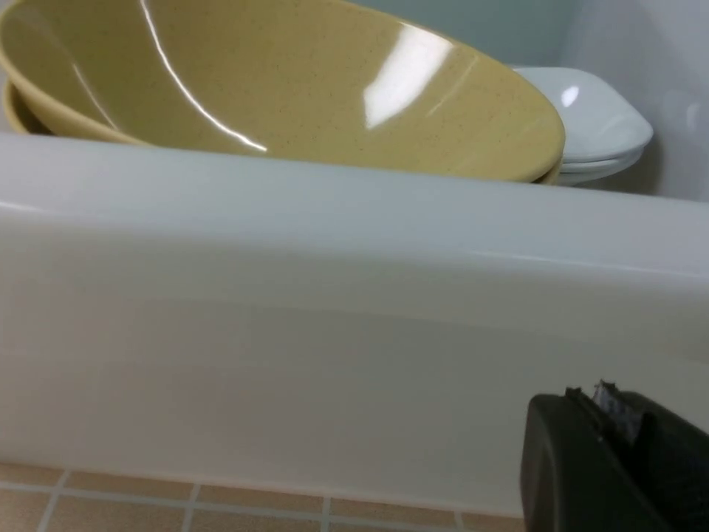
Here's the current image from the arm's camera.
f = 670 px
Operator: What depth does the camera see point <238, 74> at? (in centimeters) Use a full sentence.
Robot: Point <238, 74> lies at roughly 34 centimeters from the camera.
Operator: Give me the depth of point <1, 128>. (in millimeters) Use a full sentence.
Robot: Point <1, 128> has a depth from the camera of 295 millimeters.
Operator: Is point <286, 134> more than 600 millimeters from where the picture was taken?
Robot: No.
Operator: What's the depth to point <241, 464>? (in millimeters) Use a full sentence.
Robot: Seen from the camera, point <241, 464> lies at a depth of 220 millimeters.
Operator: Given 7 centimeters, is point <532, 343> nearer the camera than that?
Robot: No.
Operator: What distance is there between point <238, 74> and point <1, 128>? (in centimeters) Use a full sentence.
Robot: The direct distance between point <238, 74> and point <1, 128> works out to 11 centimeters.
